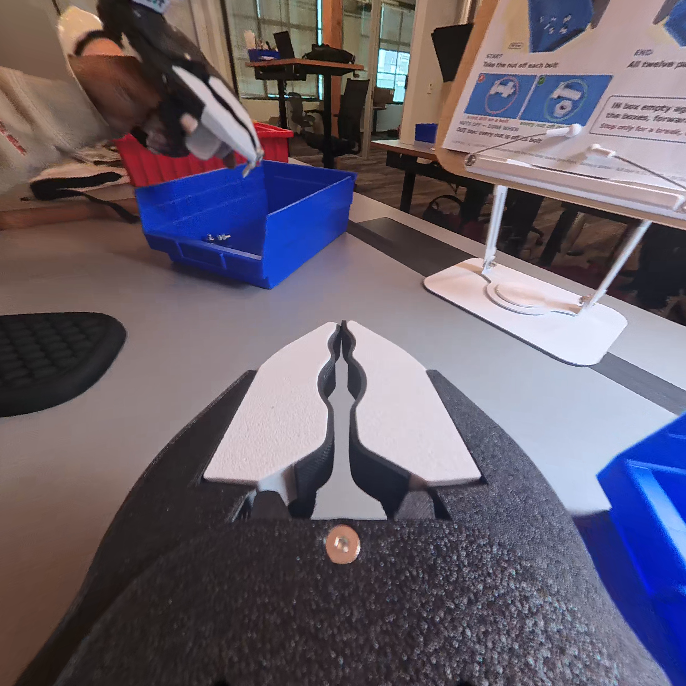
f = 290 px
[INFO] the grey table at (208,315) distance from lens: 35.0 cm
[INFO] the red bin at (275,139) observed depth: 75.6 cm
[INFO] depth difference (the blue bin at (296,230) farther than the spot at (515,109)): 9.9 cm
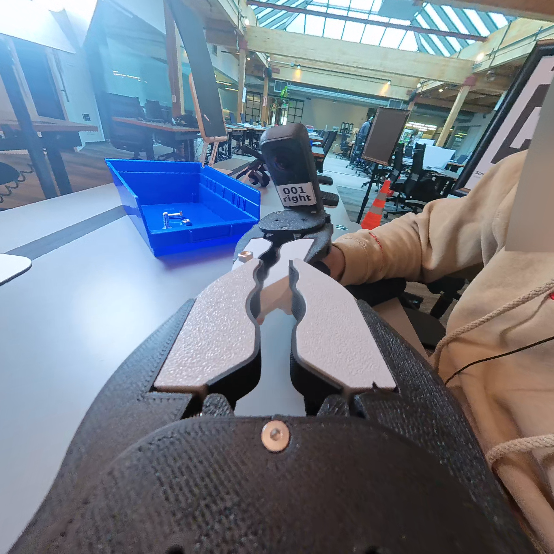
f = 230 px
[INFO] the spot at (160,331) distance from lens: 7.9 cm
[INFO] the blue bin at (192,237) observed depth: 39.5 cm
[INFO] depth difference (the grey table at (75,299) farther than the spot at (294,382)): 21.0 cm
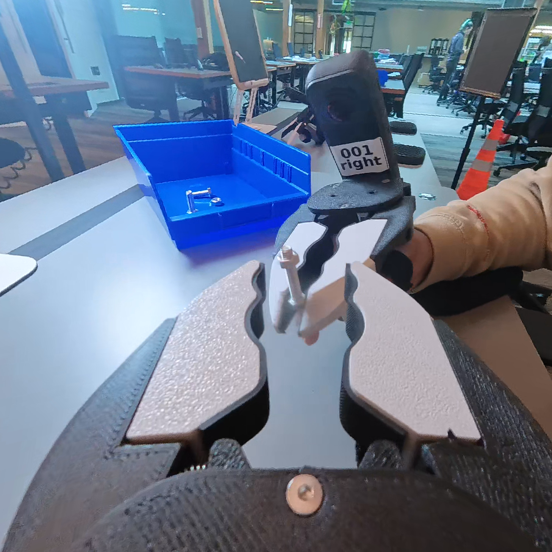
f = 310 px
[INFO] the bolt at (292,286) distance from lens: 15.0 cm
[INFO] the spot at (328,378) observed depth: 25.2 cm
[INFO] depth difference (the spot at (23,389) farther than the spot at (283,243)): 4.8 cm
